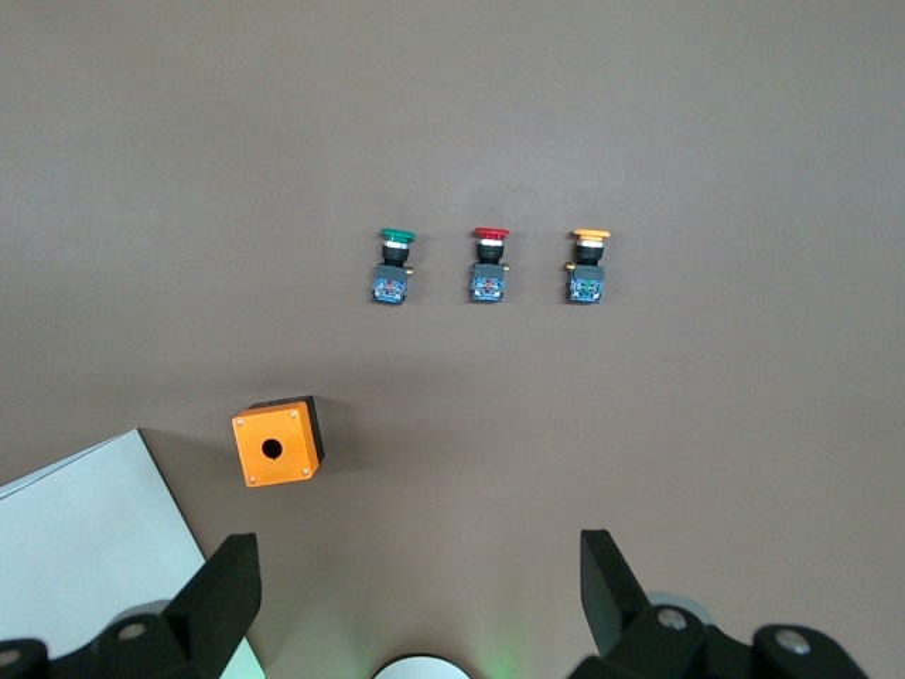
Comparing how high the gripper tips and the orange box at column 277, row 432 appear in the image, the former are lower.
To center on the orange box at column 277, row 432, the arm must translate left.
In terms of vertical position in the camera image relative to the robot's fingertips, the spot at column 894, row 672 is further down.
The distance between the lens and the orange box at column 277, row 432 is 57 centimeters.
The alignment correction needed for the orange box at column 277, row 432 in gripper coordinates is 17 centimeters left and 8 centimeters down.
